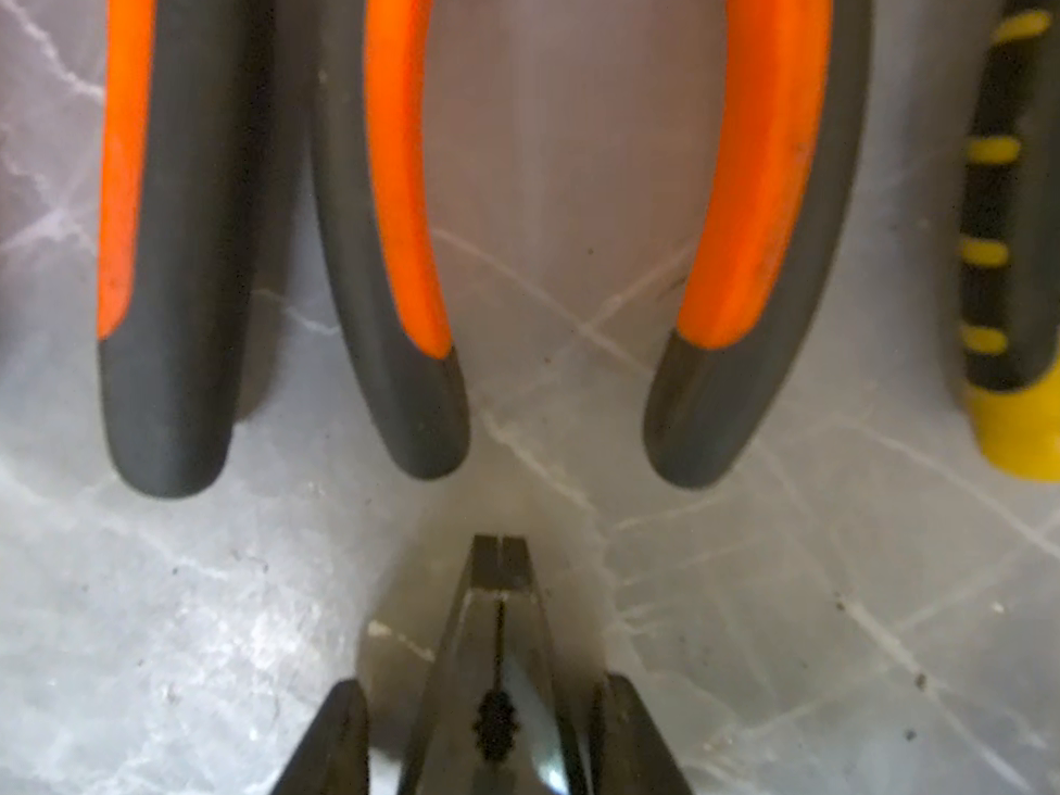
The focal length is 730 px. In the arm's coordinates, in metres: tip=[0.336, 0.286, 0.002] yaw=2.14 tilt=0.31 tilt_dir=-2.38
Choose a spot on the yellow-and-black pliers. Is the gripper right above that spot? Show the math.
Yellow-and-black pliers: at (490, 775)
Where the gripper would land: (468, 721)
Error right in the image ≈ 0.003 m
Error up in the image ≈ 0.007 m, after correcting for the viewing angle (in raw pixels, the point is below the landing spot)
Image right, in the arm's axes = (cos(yaw), sin(yaw)) = (cos(2.14), sin(2.14)) = (-0.539, 0.842)
Image up, in the arm's axes = (-sin(yaw), cos(yaw)) = (-0.842, -0.539)
Move = error right * image right + error up * image up = 0.003 * (-0.539, 0.842) + 0.007 * (-0.842, -0.539) = (-0.008, -0.001) m
New position = tip + move = (0.336, 0.286) + (-0.008, -0.001) = (0.328, 0.285) m
Distance to move = sqrt((-0.008)^2 + (-0.001)^2) = 0.008 m
Lined up (within 0.02 m)? 0.008 < 0.02, so yes
